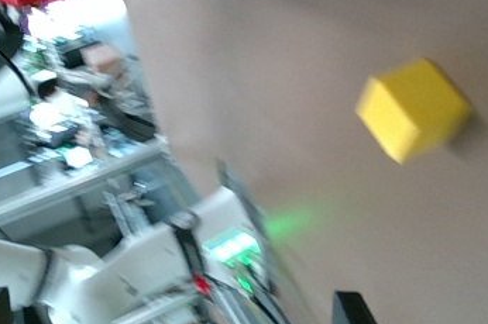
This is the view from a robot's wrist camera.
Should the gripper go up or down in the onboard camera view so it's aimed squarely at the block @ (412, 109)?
Up.
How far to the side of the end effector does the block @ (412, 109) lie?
Right 14.9 cm.
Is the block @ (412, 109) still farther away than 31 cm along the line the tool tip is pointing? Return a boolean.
False
